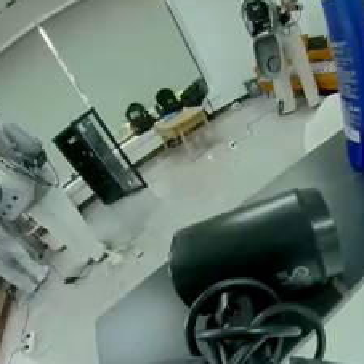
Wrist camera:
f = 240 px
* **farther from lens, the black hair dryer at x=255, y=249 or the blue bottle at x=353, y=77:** blue bottle
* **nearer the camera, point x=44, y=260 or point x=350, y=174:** point x=350, y=174
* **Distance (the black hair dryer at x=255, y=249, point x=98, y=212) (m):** 3.59
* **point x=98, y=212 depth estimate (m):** 3.49
